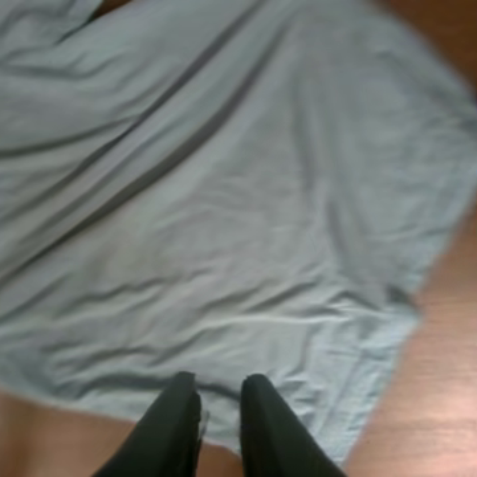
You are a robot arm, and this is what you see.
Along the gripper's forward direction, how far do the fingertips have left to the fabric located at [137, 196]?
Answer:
30.3 centimeters
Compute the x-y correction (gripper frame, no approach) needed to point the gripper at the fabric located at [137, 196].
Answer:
left by 7.6 centimeters, then down by 5.9 centimeters
